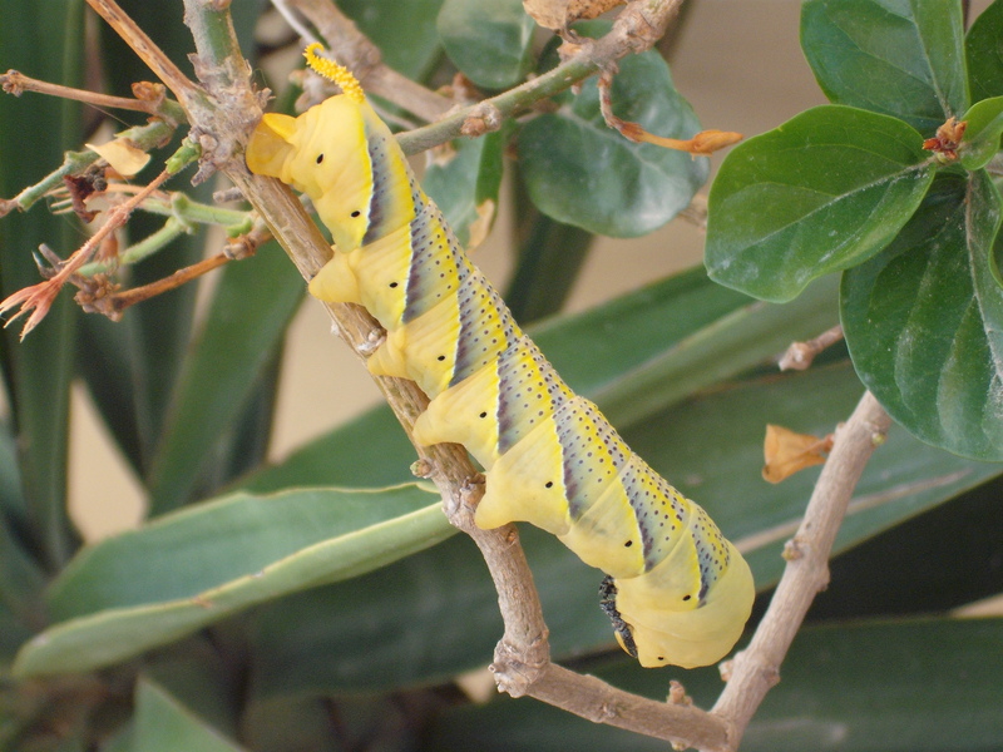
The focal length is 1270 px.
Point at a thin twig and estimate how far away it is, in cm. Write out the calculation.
Pixel: (147, 291)
Endpoints: (84, 310), (232, 258)
Span in pixels = √((232 - 84)² + (310 - 258)²) = 157 px
True span ≈ 2.3 cm
Distance from the camera = focal length × true span / span in pixels = 1270 × 2.3 / 157 = 18.6 cm
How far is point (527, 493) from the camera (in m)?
0.195
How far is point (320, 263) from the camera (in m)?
0.184
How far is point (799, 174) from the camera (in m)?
0.195
